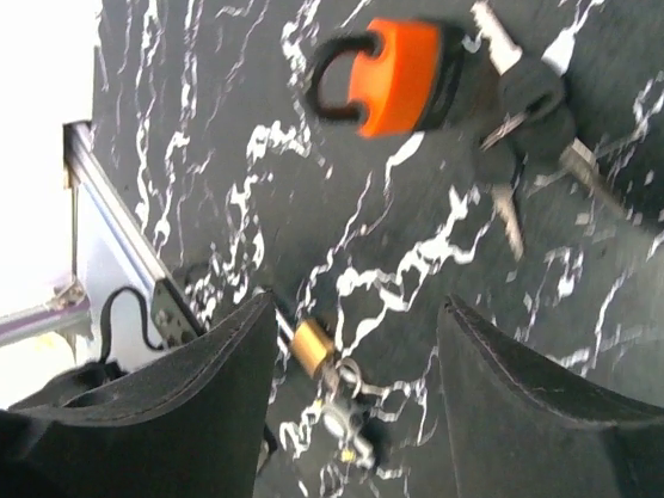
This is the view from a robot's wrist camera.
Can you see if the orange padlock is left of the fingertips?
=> No
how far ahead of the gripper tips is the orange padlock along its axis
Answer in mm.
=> Approximately 90 mm
